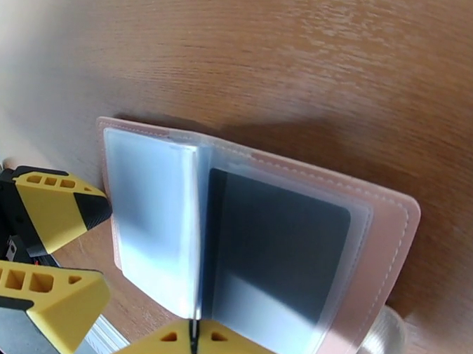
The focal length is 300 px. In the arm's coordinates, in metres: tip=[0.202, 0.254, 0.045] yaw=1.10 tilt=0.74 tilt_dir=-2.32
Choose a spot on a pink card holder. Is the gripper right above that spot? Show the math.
Pink card holder: at (391, 252)
Spot straight below the gripper: (253, 288)
Offset right in the picture ≈ 0.047 m
Offset up in the picture ≈ 0.031 m
Picture right, in the arm's axes = (cos(yaw), sin(yaw)) = (cos(1.10), sin(1.10)) = (0.454, 0.891)
Picture up, in the arm's axes = (-sin(yaw), cos(yaw)) = (-0.891, 0.454)
Move = offset right * picture right + offset up * picture up = 0.047 * (0.454, 0.891) + 0.031 * (-0.891, 0.454) = (-0.006, 0.056) m
New position = tip + move = (0.202, 0.254) + (-0.006, 0.056) = (0.196, 0.310) m
Distance to move = sqrt((-0.006)^2 + 0.056^2) = 0.056 m
Lined up (within 0.02 m)? 0.056 >= 0.02, so no
